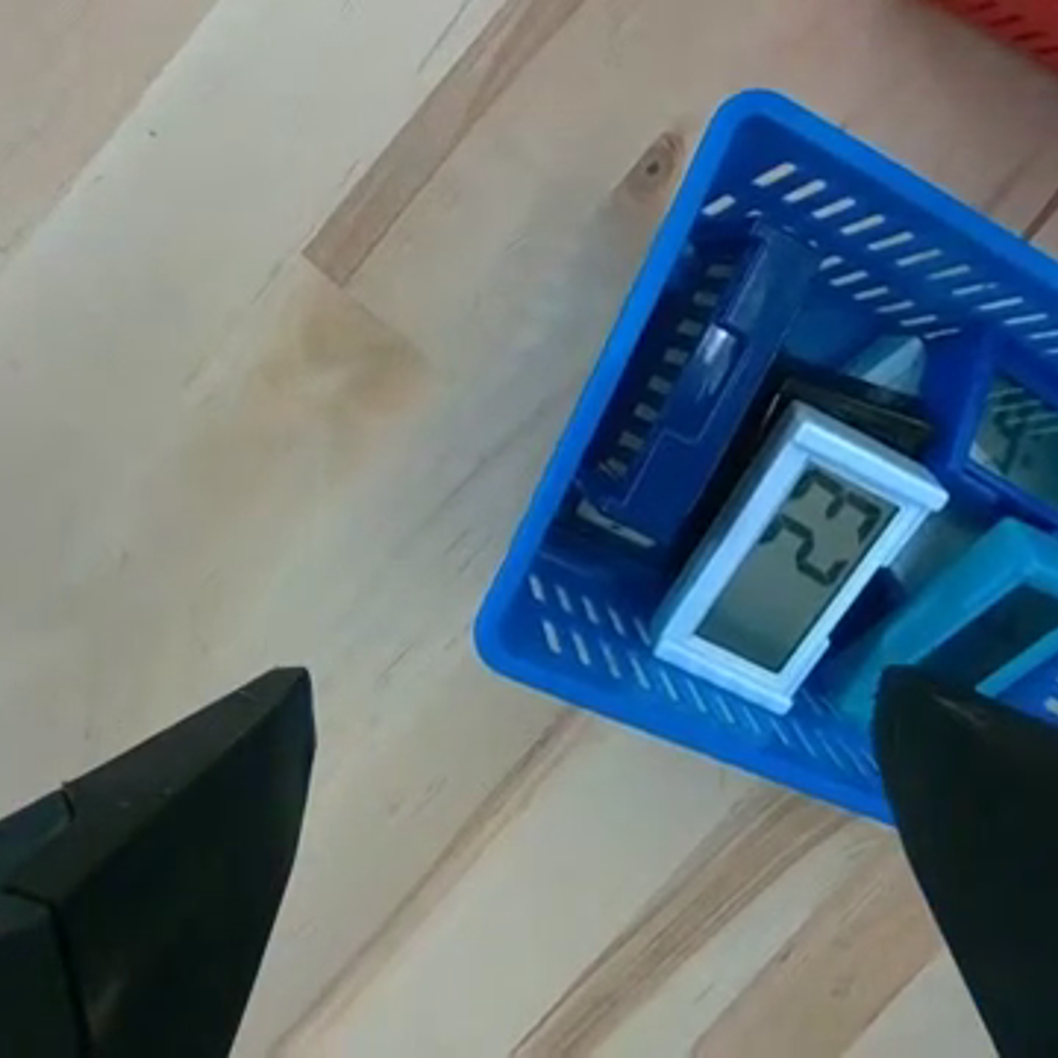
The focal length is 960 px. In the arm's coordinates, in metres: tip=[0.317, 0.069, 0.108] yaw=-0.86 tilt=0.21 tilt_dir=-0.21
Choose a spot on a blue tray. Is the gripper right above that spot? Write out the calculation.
Blue tray: pixel (577, 636)
Spot straight below the gripper: (510, 564)
Error right in the image ≈ 0.018 m
Error up in the image ≈ -0.022 m
Image right, in the arm's axes = (cos(yaw), sin(yaw)) = (cos(-0.86), sin(-0.86)) = (0.652, -0.758)
Image up, in the arm's axes = (-sin(yaw), cos(yaw)) = (0.758, 0.652)
Move = error right × image right + error up × image up = 0.018 × (0.652, -0.758) + (-0.022) × (0.758, 0.652) = (-0.005, -0.028) m
Target = tip + move = (0.317, 0.069) + (-0.005, -0.028) = (0.312, 0.041) m
Distance to move = √((-0.005)² + (-0.028)²) = 0.028 m
Lined up (within 0.02 m)? 0.028 ≥ 0.02, so no
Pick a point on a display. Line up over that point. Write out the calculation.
Display: pixel (806, 553)
Spot straight below the gripper: (510, 564)
Error right in the image ≈ 0.068 m
Error up in the image ≈ -0.006 m
Image right, in the arm's axes = (cos(yaw), sin(yaw)) = (cos(-0.86), sin(-0.86)) = (0.652, -0.758)
Image up, in the arm's axes = (-sin(yaw), cos(yaw)) = (0.758, 0.652)
Move = error right × image right + error up × image up = 0.068 × (0.652, -0.758) + (-0.006) × (0.758, 0.652) = (0.040, -0.055) m
Target = tip + move = (0.317, 0.069) + (0.040, -0.055) = (0.357, 0.014) m
Distance to move = √(0.040² + (-0.055)²) = 0.068 m
Lined up before the move (within 0.02 m)? 0.068 ≥ 0.02, so no
